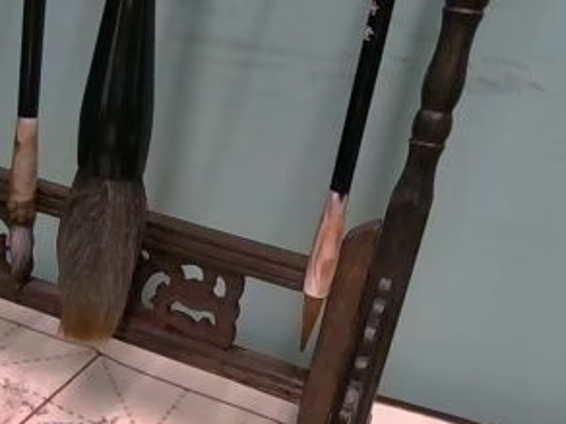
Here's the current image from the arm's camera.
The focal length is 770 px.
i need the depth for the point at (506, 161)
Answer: 35.7 cm
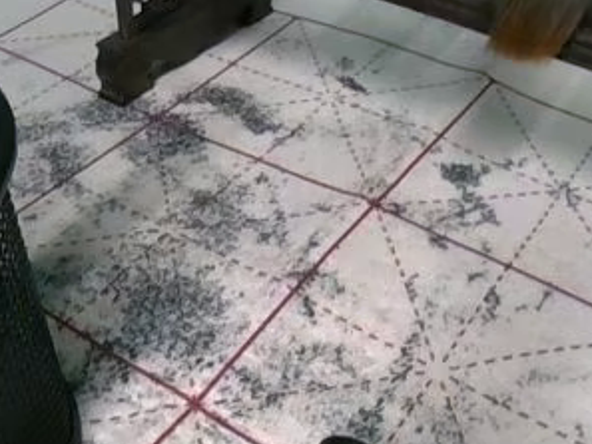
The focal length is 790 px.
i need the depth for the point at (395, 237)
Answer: 26.4 cm
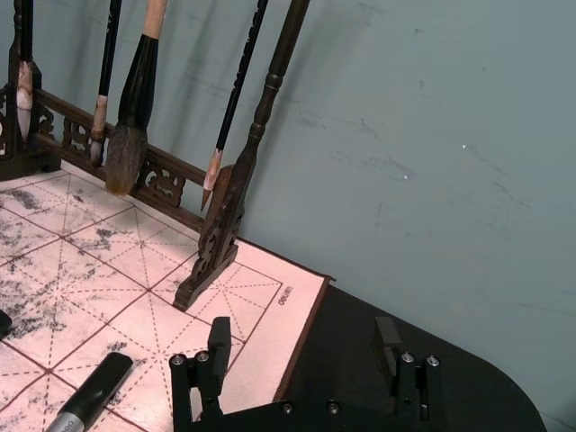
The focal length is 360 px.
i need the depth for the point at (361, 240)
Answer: 41.0 cm
